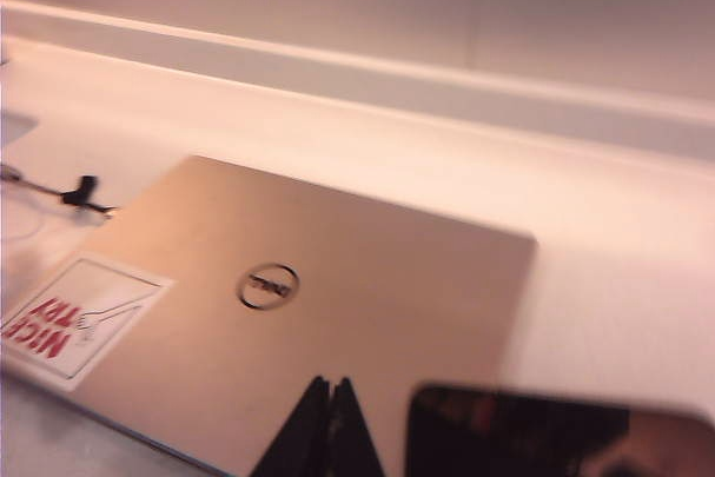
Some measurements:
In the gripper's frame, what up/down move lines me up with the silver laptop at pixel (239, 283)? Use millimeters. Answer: down 165 millimeters
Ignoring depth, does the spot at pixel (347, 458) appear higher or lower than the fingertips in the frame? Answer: lower
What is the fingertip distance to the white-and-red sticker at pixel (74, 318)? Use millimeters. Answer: roughly 325 millimeters
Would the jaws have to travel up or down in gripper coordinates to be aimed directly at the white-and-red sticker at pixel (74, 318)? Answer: down
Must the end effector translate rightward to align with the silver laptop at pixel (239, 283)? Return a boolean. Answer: false
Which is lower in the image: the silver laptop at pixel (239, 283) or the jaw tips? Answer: the jaw tips
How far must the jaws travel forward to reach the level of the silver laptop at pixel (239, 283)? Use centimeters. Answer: roughly 21.8 centimeters
